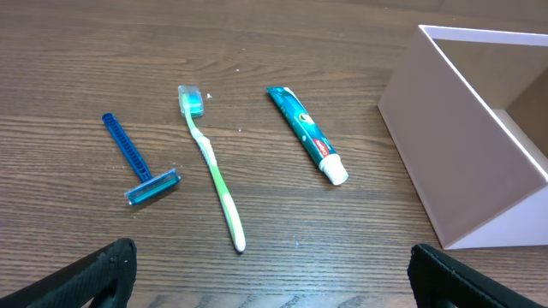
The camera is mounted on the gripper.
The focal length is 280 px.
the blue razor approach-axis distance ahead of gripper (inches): 4.8
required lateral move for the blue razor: left
